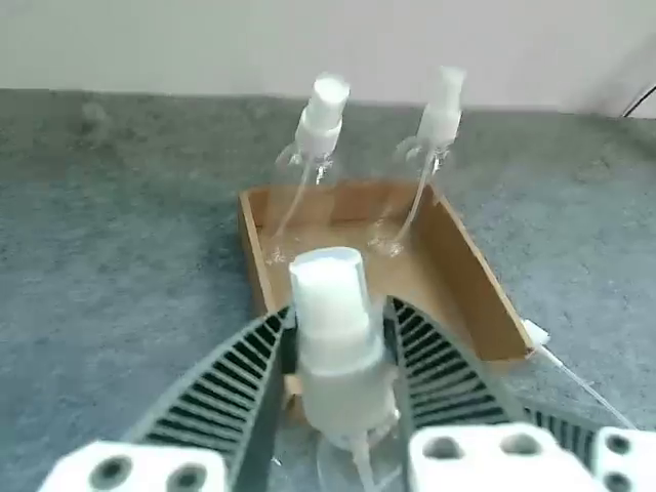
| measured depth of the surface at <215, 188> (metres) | 0.403 |
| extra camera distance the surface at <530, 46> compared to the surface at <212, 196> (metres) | 0.132 |
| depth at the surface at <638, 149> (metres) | 0.584 |
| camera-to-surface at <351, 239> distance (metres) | 0.395 |
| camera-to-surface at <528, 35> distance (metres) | 0.517 |
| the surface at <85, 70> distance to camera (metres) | 0.449 |
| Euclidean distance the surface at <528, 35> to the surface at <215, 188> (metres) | 0.387 |
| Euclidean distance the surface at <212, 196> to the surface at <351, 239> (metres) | 0.124 |
